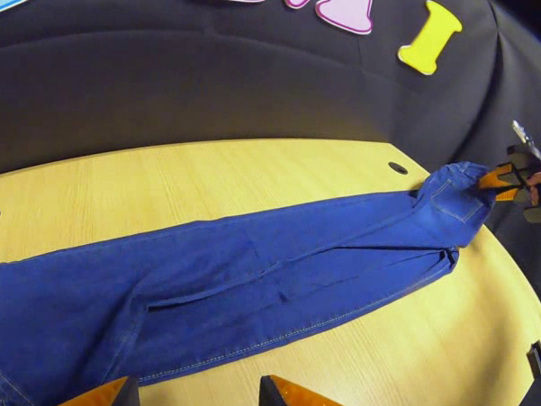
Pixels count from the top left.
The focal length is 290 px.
Point (247, 269) has a depth from the camera of 303 mm.
The distance from the camera to point (77, 280) is 236 mm.
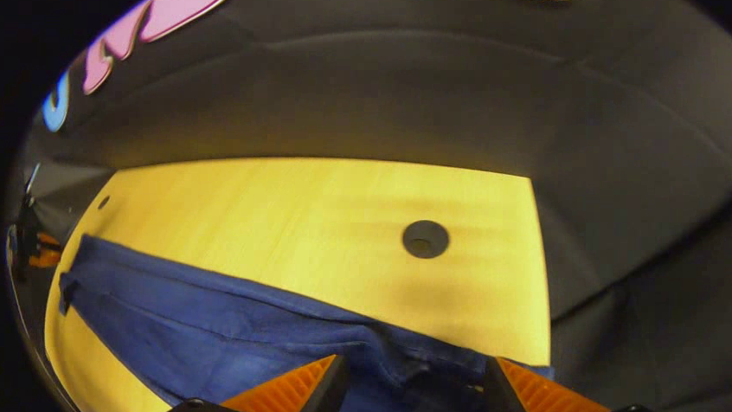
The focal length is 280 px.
Point (195, 114) has a depth from the camera of 369 mm.
The distance from the camera to point (623, 274) is 319 mm.
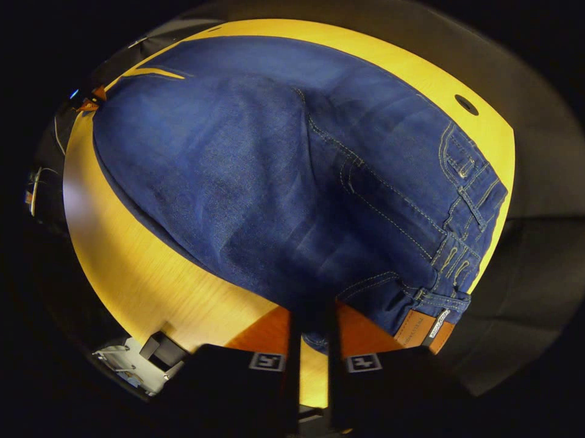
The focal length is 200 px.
Point (320, 266) has a depth from the camera of 133 mm.
The distance from the camera to point (166, 120) is 136 mm.
